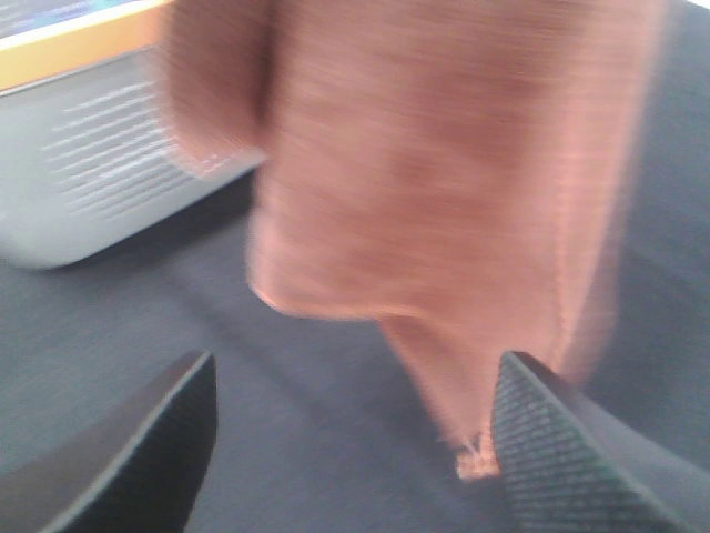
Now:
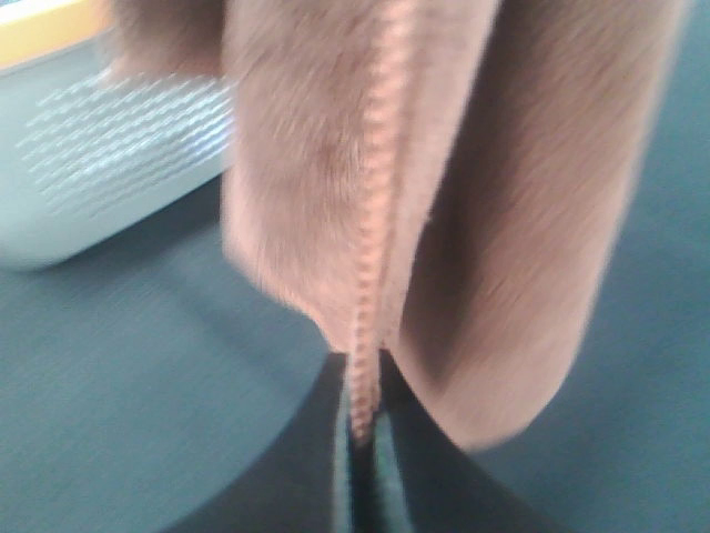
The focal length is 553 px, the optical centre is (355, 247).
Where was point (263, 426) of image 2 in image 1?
[239, 429]
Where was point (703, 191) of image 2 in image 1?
[646, 211]
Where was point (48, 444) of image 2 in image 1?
[29, 449]
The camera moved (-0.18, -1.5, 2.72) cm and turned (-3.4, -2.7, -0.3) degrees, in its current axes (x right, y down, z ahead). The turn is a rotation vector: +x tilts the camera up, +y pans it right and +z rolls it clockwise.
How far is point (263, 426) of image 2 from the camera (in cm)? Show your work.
In image 1: (239, 429)
Lens distortion: small
Corrected for the turn = (239, 429) rotated by (3.4, 2.7, 0.3) degrees = (267, 391)
Parallax in y = 391 - 426 = -35 px
Pixels from centre = 391 - 247 = 144 px
Depth = (focal length * move down - pixels from centre * move ahead) / parallax = (553 * (-1.5) - 144 * 2.72) / (-35) = (-829.5 - 391.68) / (-35) = -1221.18 / (-35) = 34.9 cm
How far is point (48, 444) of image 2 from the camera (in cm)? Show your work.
In image 1: (29, 449)
Lens distortion: small
Corrected for the turn = (29, 449) rotated by (3.4, 2.7, 0.3) degrees = (68, 406)
Parallax in y = 406 - 444 = -38 px
Pixels from centre = 406 - 247 = 159 px
Depth = (focal length * move down - pixels from centre * move ahead) / parallax = (553 * (-1.5) - 159 * 2.72) / (-38) = (-829.5 - 432.48) / (-38) = -1261.98 / (-38) = 33.2 cm
